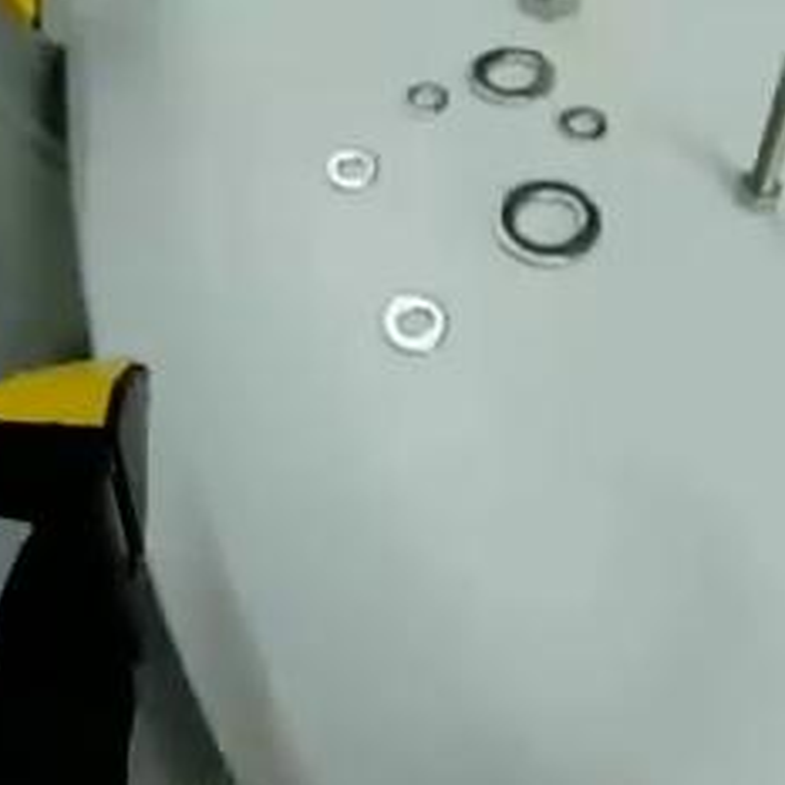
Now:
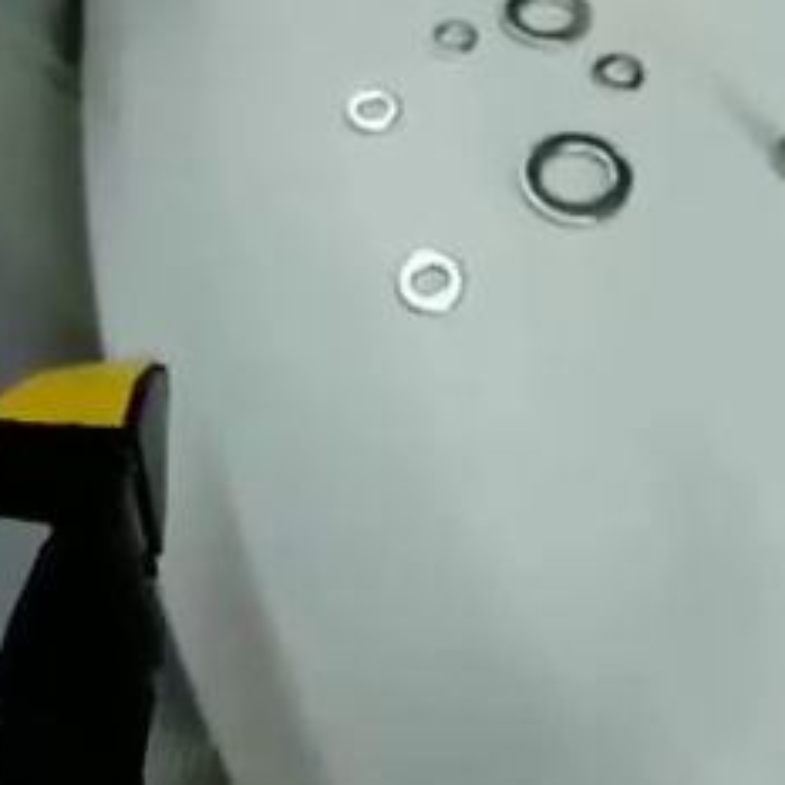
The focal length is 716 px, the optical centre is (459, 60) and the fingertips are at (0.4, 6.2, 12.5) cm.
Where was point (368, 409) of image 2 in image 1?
[358, 446]
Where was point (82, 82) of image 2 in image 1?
[68, 148]
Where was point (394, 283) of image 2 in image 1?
[379, 325]
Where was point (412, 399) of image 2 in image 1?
[400, 434]
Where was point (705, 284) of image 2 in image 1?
[676, 314]
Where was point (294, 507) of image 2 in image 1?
[288, 546]
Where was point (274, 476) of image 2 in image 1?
[267, 517]
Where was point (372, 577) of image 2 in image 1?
[367, 612]
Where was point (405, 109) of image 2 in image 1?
[383, 167]
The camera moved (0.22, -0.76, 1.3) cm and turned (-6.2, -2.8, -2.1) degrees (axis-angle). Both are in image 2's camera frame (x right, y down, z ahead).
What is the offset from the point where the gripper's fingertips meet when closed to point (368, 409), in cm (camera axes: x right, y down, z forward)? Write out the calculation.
Same point in image 1: (358, 446)
Lens distortion: too large to triangulate
Depth ≈ 16.9 cm
Right of the camera ≈ -2.3 cm
Down from the camera ≈ 9.1 cm
Offset = (right, down, depth) − fingertips = (-2.3, 9.1, 16.9) − (0.4, 6.2, 12.5) = (-2.7, 2.9, 4.4) cm
Between the fingers? no
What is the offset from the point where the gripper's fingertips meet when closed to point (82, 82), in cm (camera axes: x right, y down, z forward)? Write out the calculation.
Same point in image 1: (68, 148)
Lens distortion: too large to triangulate
Depth ≈ 26.9 cm
Right of the camera ≈ -15.7 cm
Down from the camera ≈ 0.9 cm
Offset = (right, down, depth) − fingertips = (-15.7, 0.9, 26.9) − (0.4, 6.2, 12.5) = (-16.1, -5.3, 14.4) cm
Between the fingers? no
